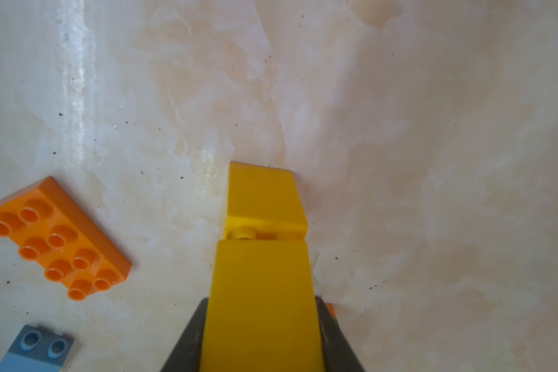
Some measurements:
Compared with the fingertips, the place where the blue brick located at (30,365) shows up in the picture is lower.
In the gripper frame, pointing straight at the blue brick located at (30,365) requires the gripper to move down.
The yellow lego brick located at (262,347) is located 29 mm from the end effector's fingertips.
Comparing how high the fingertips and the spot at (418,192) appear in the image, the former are lower.
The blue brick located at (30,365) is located 174 mm from the end effector's fingertips.
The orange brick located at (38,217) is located 106 mm from the end effector's fingertips.
